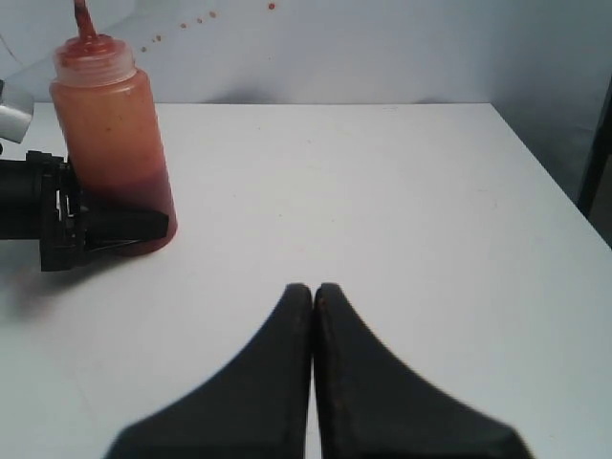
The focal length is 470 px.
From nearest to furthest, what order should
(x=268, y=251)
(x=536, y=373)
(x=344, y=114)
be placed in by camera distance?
(x=536, y=373), (x=268, y=251), (x=344, y=114)

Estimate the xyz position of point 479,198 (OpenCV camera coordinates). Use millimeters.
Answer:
(182, -12, 496)

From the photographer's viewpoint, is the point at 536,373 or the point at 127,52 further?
the point at 127,52

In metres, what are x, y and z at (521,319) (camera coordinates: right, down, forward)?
(0.159, 0.081, 0.350)

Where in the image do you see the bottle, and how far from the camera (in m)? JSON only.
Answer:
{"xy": [111, 124], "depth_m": 0.363}

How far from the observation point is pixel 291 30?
0.67 meters

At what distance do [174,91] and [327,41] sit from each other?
242 mm

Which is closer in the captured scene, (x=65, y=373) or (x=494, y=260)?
(x=65, y=373)

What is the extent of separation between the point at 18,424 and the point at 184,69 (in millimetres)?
537

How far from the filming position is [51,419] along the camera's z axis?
0.28 metres

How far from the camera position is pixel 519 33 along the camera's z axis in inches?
26.10

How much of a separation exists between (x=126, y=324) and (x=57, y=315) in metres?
0.06

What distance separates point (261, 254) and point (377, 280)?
0.10 metres

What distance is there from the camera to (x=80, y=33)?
341mm

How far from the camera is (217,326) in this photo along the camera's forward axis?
0.34 metres

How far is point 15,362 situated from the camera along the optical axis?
0.32 meters

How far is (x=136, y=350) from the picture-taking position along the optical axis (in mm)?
328

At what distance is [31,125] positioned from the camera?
0.66 m
